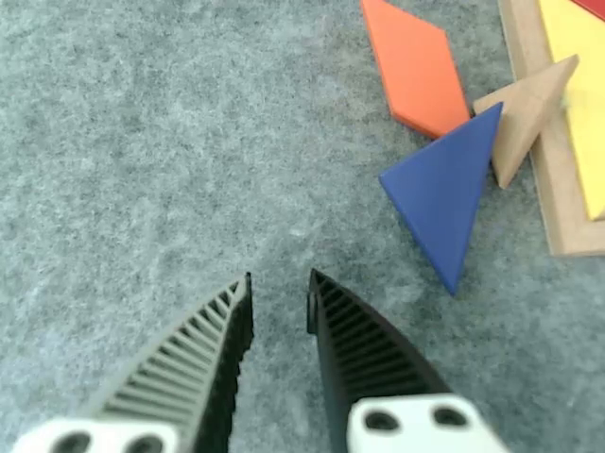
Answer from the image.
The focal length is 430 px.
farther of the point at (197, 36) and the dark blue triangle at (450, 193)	The point at (197, 36)
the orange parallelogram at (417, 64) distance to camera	0.16 meters
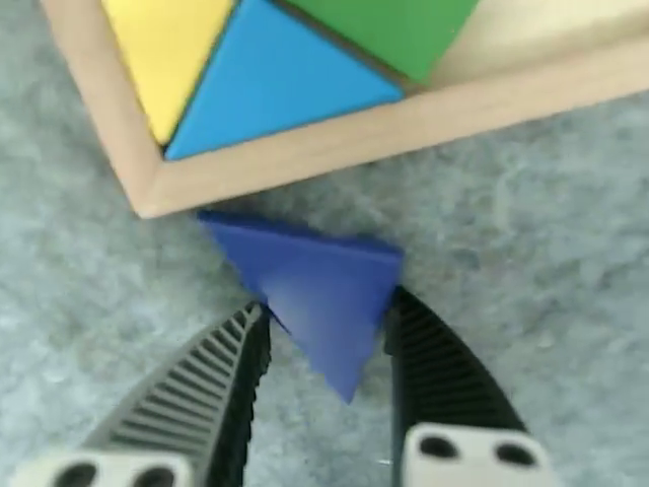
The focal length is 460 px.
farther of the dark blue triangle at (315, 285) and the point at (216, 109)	The dark blue triangle at (315, 285)
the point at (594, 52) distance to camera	0.09 meters
